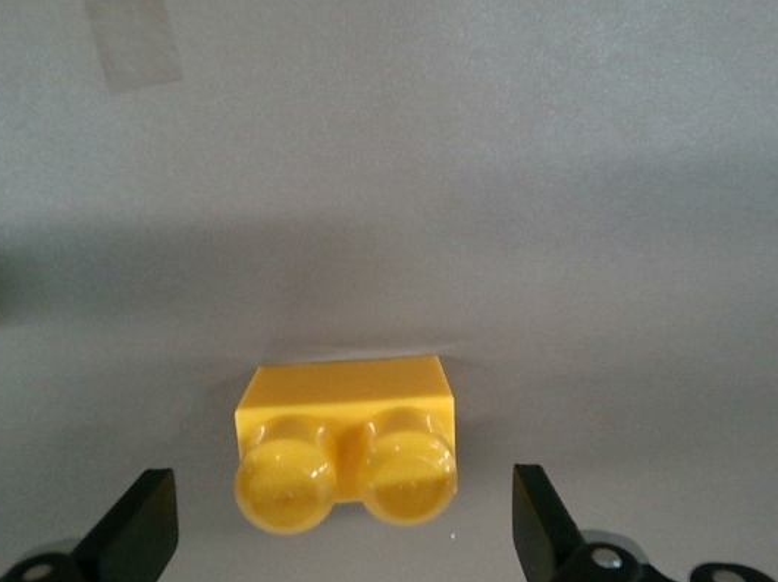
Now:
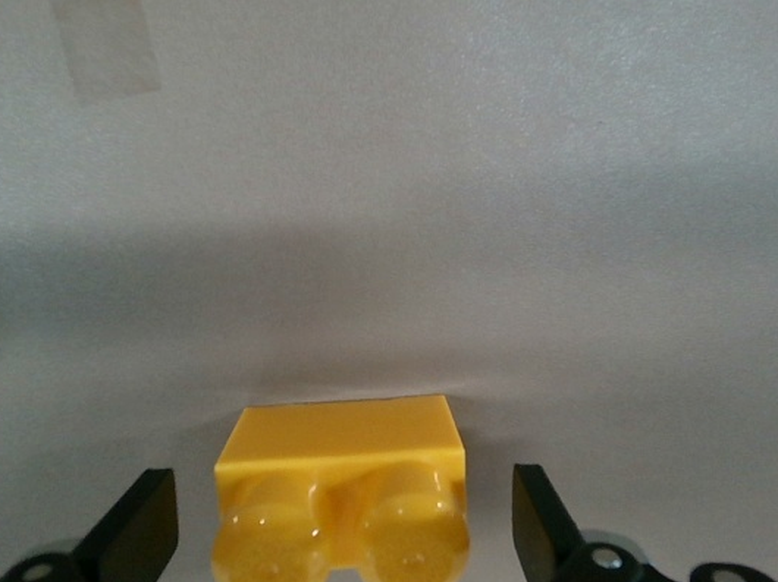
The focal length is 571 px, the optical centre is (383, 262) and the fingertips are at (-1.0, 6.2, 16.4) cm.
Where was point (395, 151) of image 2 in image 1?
[393, 136]
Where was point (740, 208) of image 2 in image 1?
[705, 187]
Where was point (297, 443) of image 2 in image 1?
[306, 394]
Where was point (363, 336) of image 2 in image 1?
[364, 303]
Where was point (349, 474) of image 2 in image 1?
[352, 418]
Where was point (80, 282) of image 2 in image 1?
[110, 253]
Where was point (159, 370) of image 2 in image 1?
[181, 332]
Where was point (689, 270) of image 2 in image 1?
[659, 243]
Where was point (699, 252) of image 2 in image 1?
[668, 227]
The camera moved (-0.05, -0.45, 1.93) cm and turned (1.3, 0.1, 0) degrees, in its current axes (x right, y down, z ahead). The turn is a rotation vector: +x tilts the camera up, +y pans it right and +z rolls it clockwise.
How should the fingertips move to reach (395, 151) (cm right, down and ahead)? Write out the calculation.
In image 1: (393, 136)
Lens distortion: small
Without the rotation = (393, 136) rotated by (-1.3, -0.1, 0) degrees = (392, 150)
Disparity in x = 392 − 395 = -3 px, too small to triangulate
Estimated depth ≈ 16.5 cm
Right of the camera = (x − centre x) × depth ÷ focal length = (395 − 383) × 16.5 ÷ 571 = 0.3 cm
Down from the camera = (y − centre y) × depth ÷ focal length = (151 − 262) × 16.5 ÷ 571 = -3.2 cm
Offset = (right, down, depth) − fingertips = (0.3, -3.2, 16.5) − (-1.0, 6.2, 16.4) = (1.3, -9.4, 0.1) cm
Is that point where the fingertips would close? no
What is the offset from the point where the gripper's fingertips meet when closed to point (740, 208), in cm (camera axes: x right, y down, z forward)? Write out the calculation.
In image 1: (705, 187)
Lens distortion: small
Without the rotation = (705, 187) rotated by (-1.3, -0.1, 0) degrees = (703, 200)
Disparity in x = 703 − 740 = -37 px
Pixels from centre = 703 − 383 = 320 px
Depth = (focal length × move right − pixels from centre × move ahead) ÷ disparity = (571 × (-0.05) − 320 × 1.93) ÷ (-37) = (-28.55 − 617.6) ÷ (-37) = -646.15 ÷ (-37) = 17.5 cm
Right of the camera ≈ 11.1 cm
Down from the camera ≈ -1.7 cm
Offset = (right, down, depth) − fingertips = (11.1, -1.7, 17.5) − (-1.0, 6.2, 16.4) = (12.1, -7.9, 1.1) cm
Is that point where the fingertips would close? no
